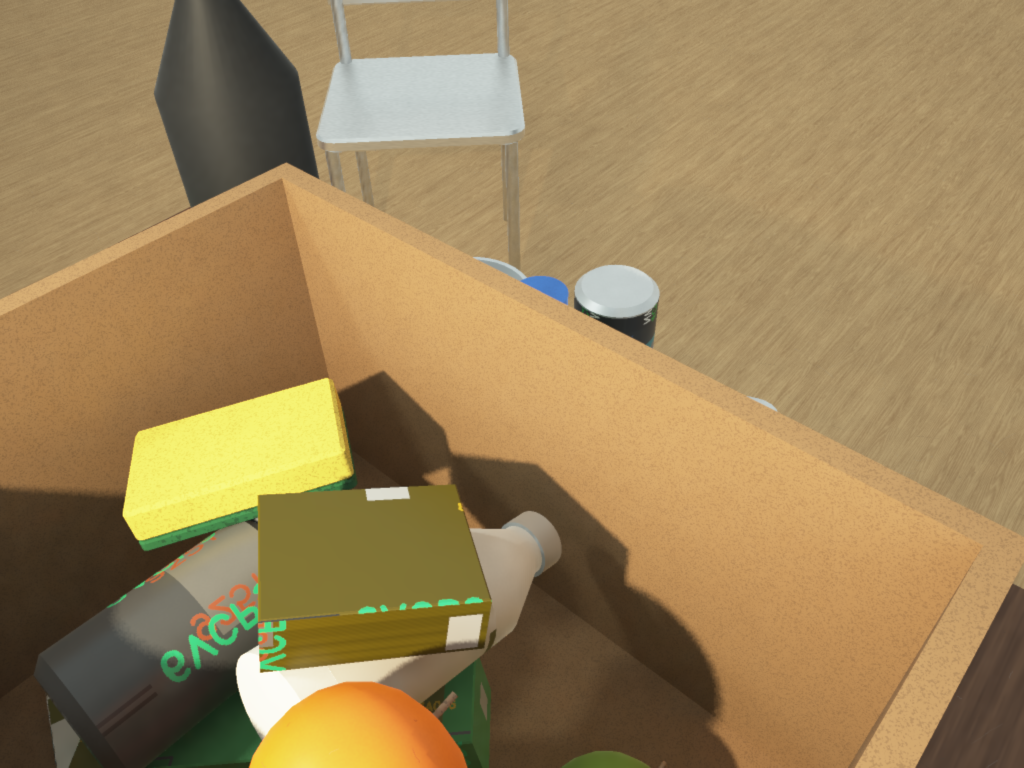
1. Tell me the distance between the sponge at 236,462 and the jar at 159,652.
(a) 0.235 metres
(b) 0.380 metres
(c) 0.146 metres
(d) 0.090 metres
d
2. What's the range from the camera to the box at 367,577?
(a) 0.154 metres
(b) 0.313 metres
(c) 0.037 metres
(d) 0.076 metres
b
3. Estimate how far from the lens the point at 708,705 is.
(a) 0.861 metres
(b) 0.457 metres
b
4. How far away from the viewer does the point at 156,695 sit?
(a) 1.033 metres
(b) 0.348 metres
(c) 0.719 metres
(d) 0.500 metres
b
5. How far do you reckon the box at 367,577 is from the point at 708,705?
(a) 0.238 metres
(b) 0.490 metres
a
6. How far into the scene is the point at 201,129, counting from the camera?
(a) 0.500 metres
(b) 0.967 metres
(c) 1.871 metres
a
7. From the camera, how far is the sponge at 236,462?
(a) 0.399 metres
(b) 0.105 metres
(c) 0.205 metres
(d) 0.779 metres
a
